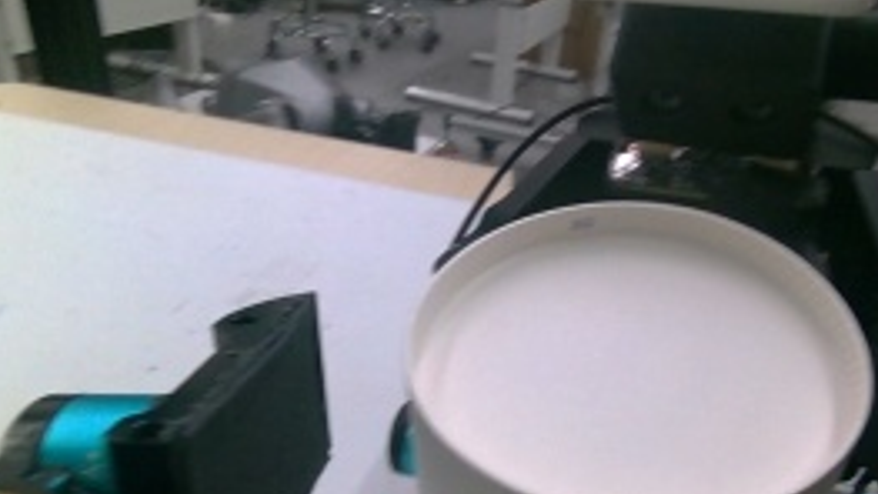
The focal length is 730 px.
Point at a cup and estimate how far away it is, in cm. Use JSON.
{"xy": [642, 365], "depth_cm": 9.2}
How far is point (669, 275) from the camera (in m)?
0.106
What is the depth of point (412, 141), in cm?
192.3
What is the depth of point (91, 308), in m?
0.328
